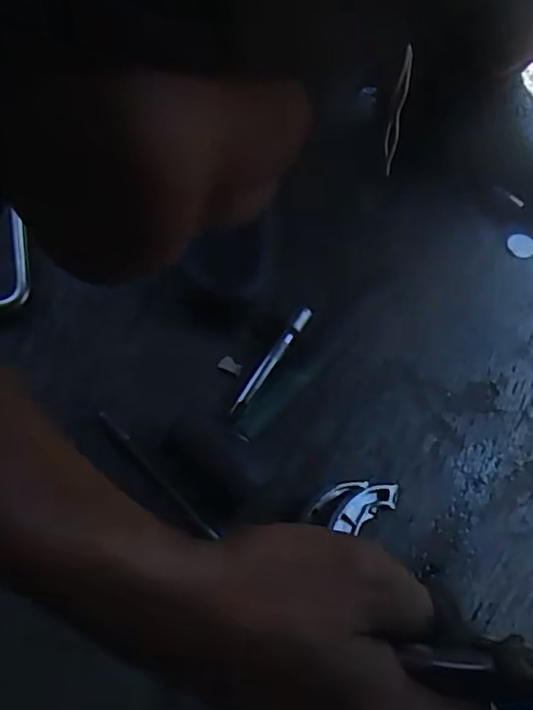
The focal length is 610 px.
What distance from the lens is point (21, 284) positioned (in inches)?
22.62

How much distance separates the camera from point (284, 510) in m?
0.498

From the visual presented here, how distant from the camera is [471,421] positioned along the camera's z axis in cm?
56.0

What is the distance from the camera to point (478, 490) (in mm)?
532

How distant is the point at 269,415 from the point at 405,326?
170 mm

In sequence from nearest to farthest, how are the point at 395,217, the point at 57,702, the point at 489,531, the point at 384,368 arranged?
the point at 57,702 → the point at 489,531 → the point at 384,368 → the point at 395,217

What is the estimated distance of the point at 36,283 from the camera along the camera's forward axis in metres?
0.587

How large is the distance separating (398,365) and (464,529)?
15.9cm

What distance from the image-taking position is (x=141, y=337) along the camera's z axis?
58.0 cm

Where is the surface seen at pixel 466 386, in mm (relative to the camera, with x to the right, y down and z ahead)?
(189, 30, 574)

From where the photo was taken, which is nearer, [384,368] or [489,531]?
[489,531]

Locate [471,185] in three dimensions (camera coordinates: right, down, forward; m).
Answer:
(0.215, -0.178, 0.638)

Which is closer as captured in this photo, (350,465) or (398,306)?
(350,465)

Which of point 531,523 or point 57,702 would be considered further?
point 531,523

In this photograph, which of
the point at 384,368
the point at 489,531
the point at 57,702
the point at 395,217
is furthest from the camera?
the point at 395,217

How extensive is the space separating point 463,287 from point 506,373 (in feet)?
0.326

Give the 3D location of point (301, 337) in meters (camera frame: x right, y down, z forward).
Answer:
(0.033, -0.016, 0.563)

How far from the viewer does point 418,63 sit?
625 millimetres

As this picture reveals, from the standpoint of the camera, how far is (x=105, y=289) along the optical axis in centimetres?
61.9

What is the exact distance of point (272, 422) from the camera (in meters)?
0.527

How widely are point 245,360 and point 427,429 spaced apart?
0.585 feet

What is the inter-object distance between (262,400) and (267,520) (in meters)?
0.107

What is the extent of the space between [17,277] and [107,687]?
0.364 metres
